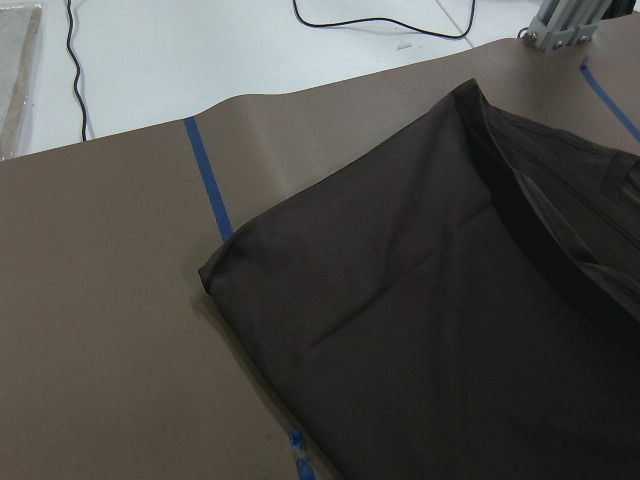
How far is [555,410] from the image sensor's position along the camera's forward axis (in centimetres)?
31.8

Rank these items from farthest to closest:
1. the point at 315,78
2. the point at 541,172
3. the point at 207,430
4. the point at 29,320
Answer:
the point at 315,78, the point at 541,172, the point at 29,320, the point at 207,430

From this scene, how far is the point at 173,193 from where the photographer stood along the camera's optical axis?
386 mm

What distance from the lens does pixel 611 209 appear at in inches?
15.73

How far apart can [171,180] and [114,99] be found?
256 mm

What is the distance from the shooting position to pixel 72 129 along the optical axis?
21.58 inches

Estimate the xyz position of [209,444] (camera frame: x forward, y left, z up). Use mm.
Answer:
(297, 71, -129)

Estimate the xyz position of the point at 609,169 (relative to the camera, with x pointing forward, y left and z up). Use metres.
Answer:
(0.420, -0.262, 0.066)

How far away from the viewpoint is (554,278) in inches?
14.42

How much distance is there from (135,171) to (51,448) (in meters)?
0.217

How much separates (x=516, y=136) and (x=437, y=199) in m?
0.108

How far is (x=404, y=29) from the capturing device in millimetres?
671

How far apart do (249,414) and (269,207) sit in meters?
0.163

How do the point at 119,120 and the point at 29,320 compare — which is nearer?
the point at 29,320

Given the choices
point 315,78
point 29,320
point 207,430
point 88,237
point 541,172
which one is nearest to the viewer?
point 207,430

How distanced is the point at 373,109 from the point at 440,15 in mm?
348

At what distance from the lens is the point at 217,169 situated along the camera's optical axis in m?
0.400

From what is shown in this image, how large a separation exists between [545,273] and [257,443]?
0.827ft

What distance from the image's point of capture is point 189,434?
299mm

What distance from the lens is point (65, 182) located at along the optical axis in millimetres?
386

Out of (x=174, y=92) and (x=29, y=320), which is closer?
(x=29, y=320)

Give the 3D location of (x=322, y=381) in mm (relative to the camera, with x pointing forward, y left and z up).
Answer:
(320, -1, -95)

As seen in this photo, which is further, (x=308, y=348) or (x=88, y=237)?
(x=88, y=237)
